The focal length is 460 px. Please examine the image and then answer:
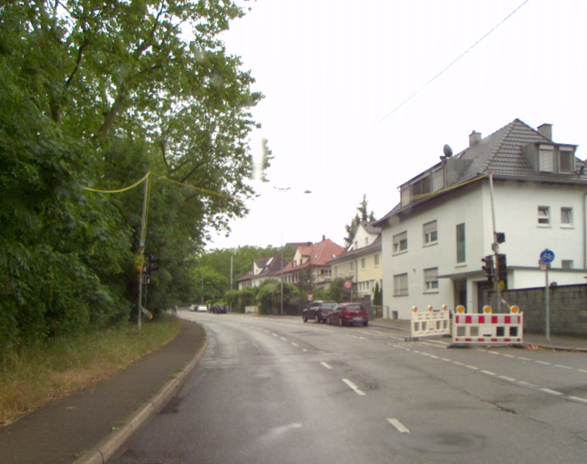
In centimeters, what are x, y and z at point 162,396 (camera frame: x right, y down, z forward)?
(-223, 278, 742)

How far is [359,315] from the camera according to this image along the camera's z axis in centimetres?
2779

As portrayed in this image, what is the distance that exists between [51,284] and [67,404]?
14.9 ft

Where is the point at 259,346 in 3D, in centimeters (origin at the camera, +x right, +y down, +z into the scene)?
(-130, 434, 1690)

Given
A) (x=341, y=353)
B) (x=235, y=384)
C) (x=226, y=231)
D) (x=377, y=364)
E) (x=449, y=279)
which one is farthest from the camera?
(x=226, y=231)

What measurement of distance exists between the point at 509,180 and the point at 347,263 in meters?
36.4

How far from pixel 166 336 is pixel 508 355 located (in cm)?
1217

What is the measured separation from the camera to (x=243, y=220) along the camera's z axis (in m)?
28.3

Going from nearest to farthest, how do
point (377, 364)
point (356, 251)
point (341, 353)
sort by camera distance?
1. point (377, 364)
2. point (341, 353)
3. point (356, 251)

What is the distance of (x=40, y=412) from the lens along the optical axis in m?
6.21

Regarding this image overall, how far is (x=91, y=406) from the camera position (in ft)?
22.2

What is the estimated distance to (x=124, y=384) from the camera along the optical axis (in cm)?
854

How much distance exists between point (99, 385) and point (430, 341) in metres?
13.0

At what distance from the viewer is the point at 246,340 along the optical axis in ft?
63.8

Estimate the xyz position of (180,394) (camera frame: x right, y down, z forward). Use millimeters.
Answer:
(-2191, 3116, 8461)

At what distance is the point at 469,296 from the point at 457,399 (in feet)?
57.0

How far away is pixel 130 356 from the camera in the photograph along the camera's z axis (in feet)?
37.0

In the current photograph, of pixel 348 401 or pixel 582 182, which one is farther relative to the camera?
pixel 582 182

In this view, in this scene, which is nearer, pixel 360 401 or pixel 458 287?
pixel 360 401

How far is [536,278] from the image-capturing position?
20750 mm

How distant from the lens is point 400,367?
10940mm

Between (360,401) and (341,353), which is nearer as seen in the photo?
(360,401)

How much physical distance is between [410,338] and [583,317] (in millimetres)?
6275
